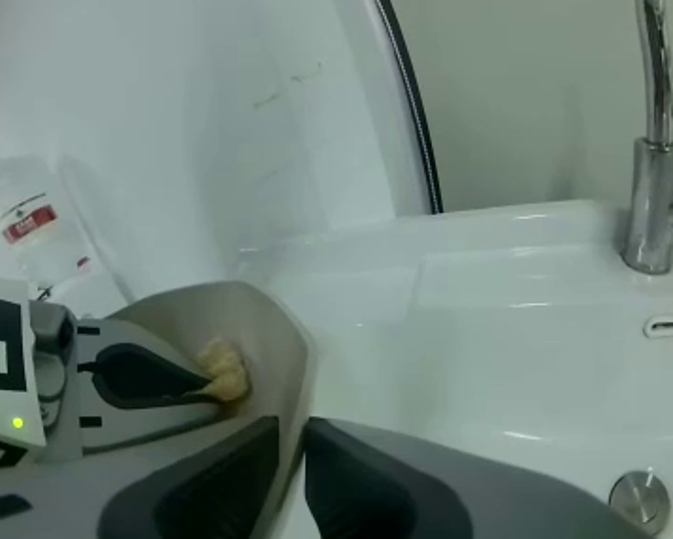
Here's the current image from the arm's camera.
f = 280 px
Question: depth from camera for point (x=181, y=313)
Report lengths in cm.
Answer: 23.8 centimeters

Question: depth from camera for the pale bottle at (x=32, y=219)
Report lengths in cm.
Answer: 57.6 centimeters

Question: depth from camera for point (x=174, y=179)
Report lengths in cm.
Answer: 46.1 centimeters

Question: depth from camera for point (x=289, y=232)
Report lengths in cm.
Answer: 41.3 centimeters

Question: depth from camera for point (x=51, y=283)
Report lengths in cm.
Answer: 66.0 centimeters

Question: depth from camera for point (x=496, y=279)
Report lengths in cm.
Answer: 26.3 centimeters

